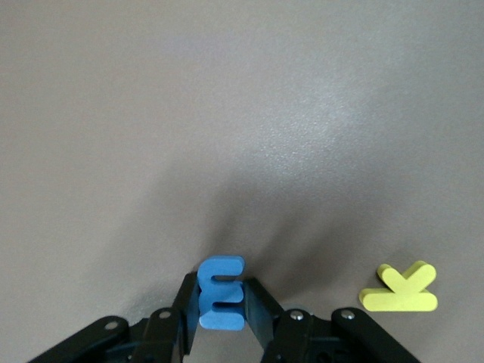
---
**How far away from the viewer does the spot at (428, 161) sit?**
141 mm

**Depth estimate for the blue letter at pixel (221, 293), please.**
142 mm

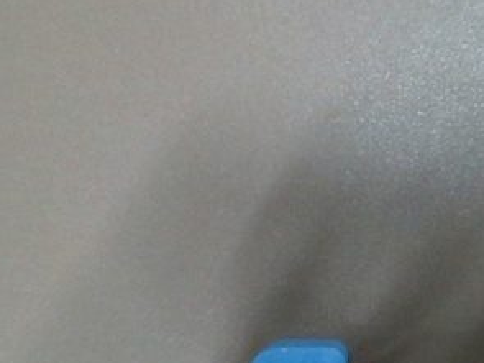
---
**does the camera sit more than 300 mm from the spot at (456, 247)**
nope

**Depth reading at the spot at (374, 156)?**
145 mm

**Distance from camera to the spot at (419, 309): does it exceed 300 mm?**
nope

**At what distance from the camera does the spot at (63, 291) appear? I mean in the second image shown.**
166 mm

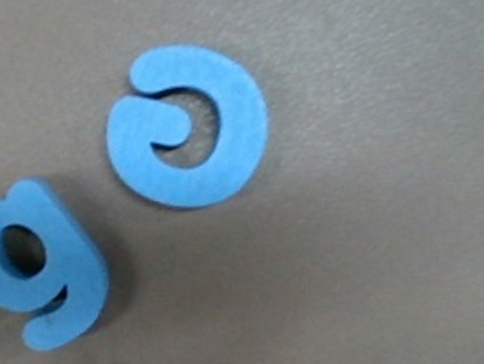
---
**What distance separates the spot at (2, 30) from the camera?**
136 mm

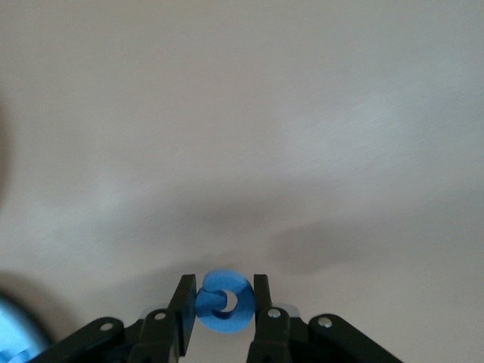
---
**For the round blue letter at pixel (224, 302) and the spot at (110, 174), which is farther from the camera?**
the spot at (110, 174)

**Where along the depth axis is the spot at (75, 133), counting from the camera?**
236 mm

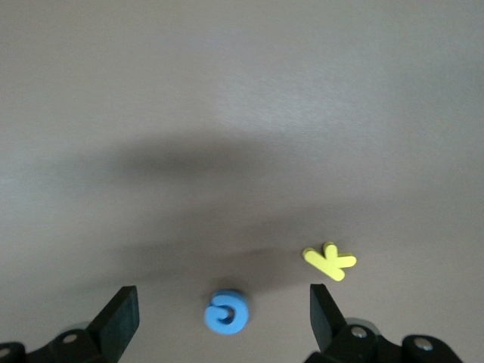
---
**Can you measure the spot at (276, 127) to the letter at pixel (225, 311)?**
140 mm

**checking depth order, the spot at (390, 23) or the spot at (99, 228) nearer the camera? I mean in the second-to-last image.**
the spot at (390, 23)

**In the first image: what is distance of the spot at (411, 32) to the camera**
142 mm

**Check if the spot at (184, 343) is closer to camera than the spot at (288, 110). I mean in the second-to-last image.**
yep

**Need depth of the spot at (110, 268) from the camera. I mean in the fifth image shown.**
218 mm

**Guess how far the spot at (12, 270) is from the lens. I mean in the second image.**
170 mm

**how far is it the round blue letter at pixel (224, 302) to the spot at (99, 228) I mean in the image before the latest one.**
140 mm

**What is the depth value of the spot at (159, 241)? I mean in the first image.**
156 mm

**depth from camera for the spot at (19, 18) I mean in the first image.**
164 mm

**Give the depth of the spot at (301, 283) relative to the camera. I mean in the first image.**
148 mm

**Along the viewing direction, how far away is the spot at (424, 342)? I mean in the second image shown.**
143 mm

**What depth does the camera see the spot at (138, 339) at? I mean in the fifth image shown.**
227 mm

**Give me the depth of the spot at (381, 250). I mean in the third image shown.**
145 mm

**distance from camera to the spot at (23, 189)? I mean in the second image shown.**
168 mm

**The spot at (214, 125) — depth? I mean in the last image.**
202 mm

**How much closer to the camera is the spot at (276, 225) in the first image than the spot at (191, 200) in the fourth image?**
74 mm

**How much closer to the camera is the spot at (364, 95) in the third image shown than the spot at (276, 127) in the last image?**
59 mm

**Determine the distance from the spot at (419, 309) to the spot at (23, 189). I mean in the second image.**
102 mm

